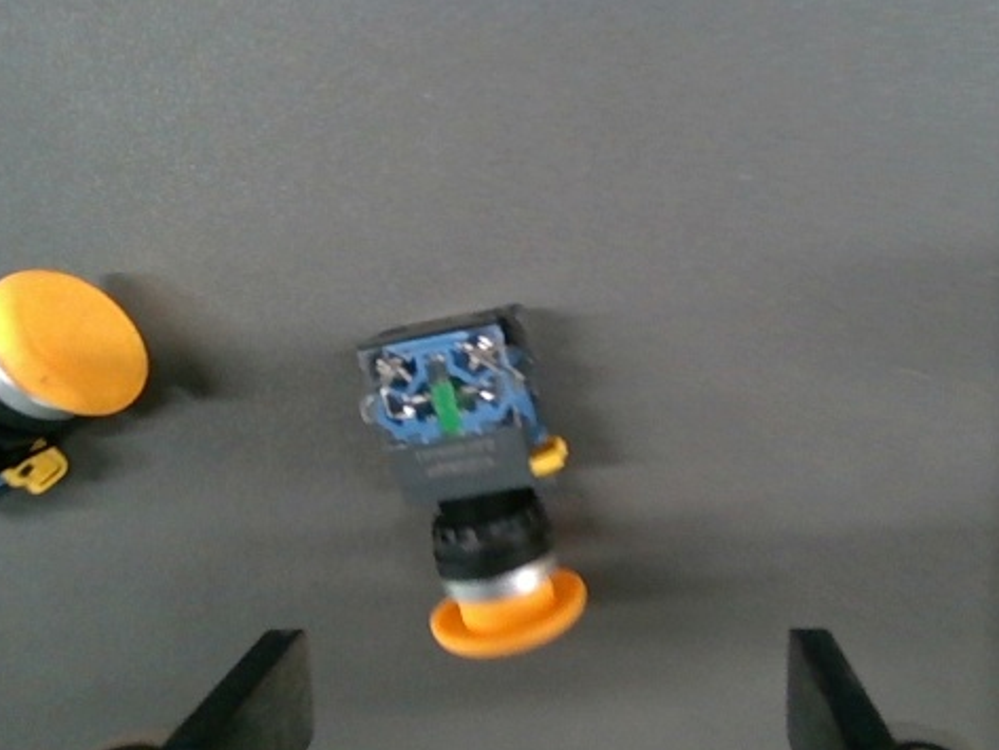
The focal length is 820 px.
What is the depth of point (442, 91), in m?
0.192
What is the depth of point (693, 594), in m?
0.222
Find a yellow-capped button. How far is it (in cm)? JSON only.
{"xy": [66, 345], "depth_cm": 19.0}
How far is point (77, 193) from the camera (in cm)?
20.3
